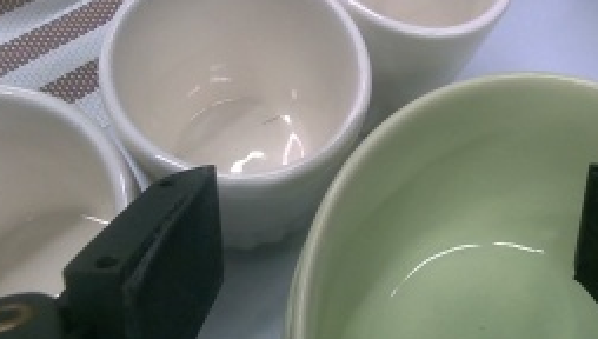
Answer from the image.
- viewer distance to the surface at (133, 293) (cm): 6.9
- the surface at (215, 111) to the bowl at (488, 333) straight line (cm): 11.4
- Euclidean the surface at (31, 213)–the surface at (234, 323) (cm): 6.8
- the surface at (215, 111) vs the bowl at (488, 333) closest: bowl at (488, 333)
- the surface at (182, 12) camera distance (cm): 13.6
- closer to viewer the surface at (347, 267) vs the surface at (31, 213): surface at (347, 267)
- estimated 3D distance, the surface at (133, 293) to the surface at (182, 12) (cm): 8.9
